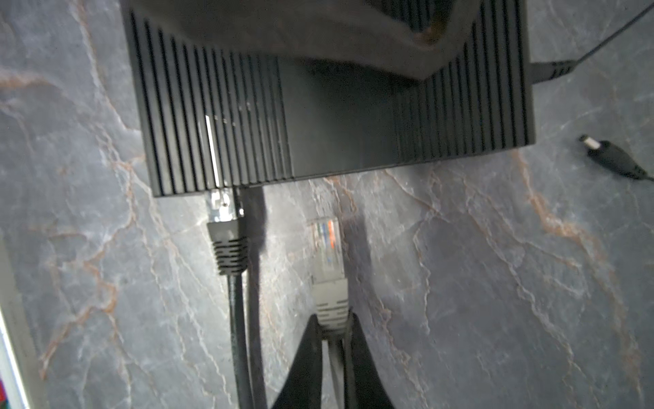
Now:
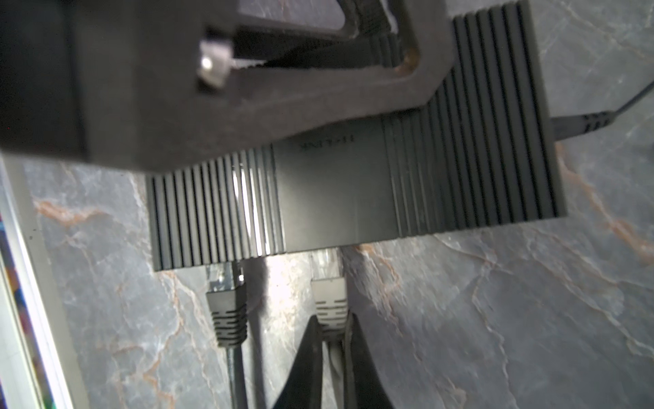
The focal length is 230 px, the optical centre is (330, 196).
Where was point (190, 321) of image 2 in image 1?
[143, 218]
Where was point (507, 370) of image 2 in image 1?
[426, 299]
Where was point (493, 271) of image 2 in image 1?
[434, 218]
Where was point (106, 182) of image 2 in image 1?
[56, 48]
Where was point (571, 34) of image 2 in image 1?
[544, 26]
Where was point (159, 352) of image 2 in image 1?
[105, 243]
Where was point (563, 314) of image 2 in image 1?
[479, 261]
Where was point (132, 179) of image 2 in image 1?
[91, 53]
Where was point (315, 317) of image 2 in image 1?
on the gripper
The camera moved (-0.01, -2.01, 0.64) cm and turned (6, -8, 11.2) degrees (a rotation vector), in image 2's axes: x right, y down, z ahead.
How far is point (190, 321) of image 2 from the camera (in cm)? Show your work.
In image 1: (143, 218)
Lens distortion: small, but non-square pixels can throw off triangulation
Depth by eye ≈ 11.2 cm
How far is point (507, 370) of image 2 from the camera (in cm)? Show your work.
In image 1: (426, 299)
Lens distortion: small, but non-square pixels can throw off triangulation
Depth by eye ≈ 9.5 cm
